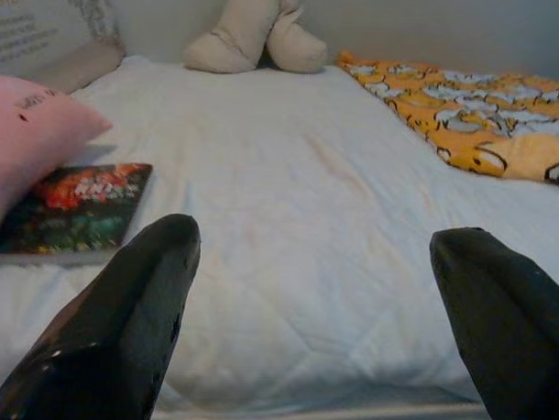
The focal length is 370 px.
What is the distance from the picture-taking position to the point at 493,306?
72mm

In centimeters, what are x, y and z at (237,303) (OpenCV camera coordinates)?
(-4.0, 9.1, 36.7)

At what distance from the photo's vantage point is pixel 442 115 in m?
0.875

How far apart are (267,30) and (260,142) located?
71.9 cm

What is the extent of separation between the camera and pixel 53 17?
38.38 inches

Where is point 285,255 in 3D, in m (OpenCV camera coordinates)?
(0.007, 0.051, 0.423)

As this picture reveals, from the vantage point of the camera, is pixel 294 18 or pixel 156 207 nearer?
pixel 156 207

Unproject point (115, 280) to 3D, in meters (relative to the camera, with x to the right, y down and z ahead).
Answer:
(-0.029, 0.013, 0.068)

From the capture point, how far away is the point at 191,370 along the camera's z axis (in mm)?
337

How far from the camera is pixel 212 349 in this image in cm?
34.3

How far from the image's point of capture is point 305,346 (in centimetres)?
35.5

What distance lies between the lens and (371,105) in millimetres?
961

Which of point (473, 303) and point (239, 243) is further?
point (239, 243)

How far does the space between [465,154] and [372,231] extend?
1.029 feet

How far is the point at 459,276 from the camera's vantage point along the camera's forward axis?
8.6 centimetres

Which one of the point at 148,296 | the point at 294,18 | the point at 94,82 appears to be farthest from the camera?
the point at 294,18

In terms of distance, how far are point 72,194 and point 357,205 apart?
0.372 meters

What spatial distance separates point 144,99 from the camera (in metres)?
0.919

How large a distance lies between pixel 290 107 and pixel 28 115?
0.574 metres

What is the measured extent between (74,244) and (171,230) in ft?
1.183

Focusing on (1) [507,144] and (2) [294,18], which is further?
(2) [294,18]

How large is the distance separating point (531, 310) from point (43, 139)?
20.65 inches

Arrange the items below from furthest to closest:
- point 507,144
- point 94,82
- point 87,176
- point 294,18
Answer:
point 294,18
point 94,82
point 507,144
point 87,176
